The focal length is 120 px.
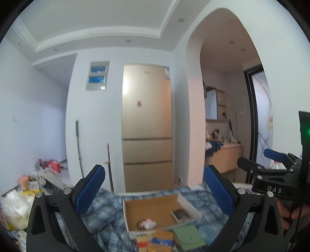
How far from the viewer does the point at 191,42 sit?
126.6 cm

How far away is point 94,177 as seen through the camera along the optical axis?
0.287ft

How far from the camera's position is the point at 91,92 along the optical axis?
4.990ft

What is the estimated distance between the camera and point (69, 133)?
1446 millimetres

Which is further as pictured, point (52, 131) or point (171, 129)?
point (52, 131)

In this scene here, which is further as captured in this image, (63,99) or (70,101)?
(63,99)

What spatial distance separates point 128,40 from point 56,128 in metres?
2.922

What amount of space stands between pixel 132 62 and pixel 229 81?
6.356ft

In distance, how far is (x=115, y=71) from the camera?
5.250 feet

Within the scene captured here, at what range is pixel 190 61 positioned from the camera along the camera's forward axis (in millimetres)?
1390

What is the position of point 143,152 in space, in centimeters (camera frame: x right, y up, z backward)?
(-11.7, -21.6, -118.4)

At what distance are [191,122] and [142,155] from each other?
2.291ft

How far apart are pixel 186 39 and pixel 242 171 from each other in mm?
2356

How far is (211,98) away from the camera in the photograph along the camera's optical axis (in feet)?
6.627

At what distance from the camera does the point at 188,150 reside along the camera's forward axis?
4.619 feet

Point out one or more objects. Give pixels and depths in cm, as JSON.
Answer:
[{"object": "cardboard box", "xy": [155, 205], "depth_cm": 43.0}]

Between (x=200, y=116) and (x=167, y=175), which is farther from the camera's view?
(x=200, y=116)

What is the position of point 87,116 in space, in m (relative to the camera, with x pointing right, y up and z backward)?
(-0.984, 0.210, -1.515)
